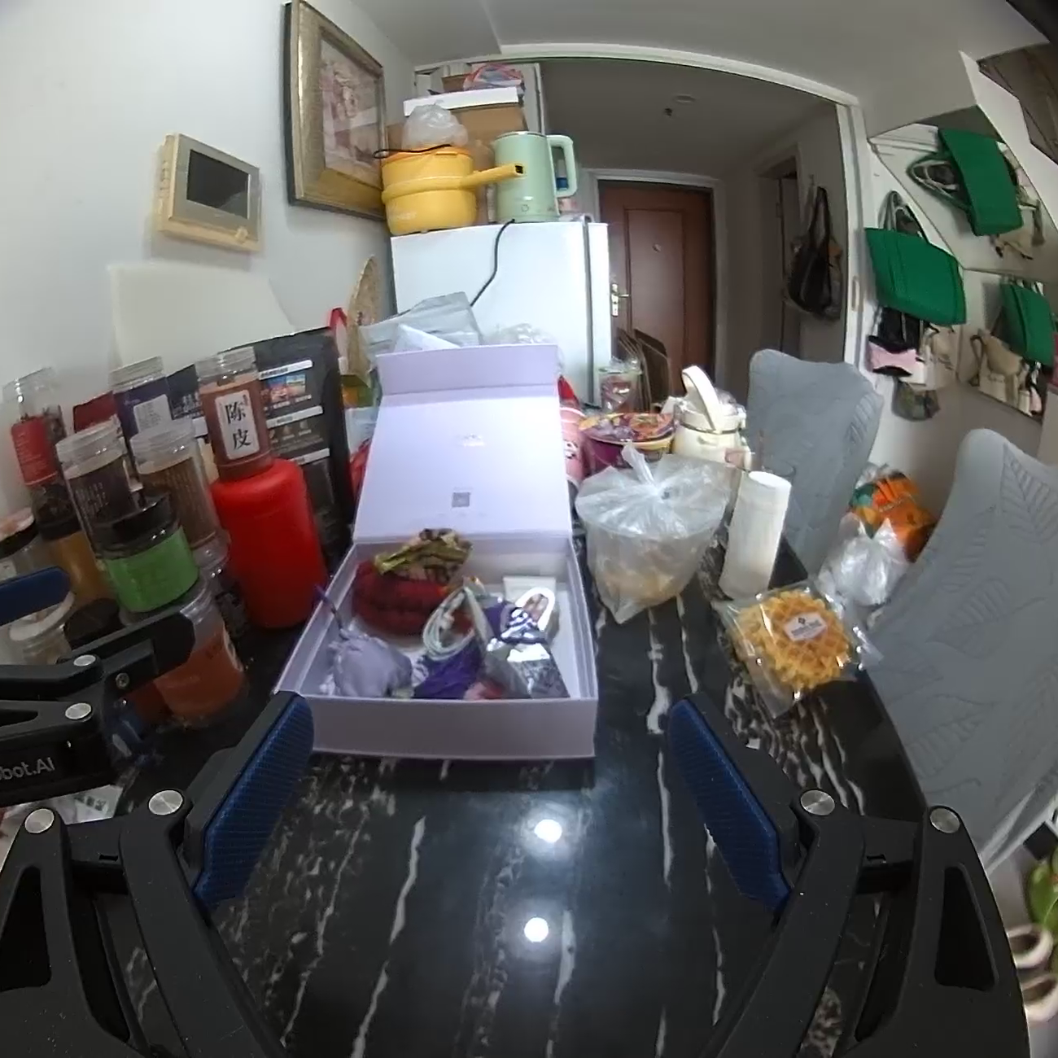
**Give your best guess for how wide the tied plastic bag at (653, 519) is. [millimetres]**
137 mm

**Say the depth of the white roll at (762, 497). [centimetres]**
41.7 cm

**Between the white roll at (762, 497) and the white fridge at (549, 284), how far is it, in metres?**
0.850 m

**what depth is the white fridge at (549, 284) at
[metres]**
1.034 m

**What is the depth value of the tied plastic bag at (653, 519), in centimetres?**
43.6 cm

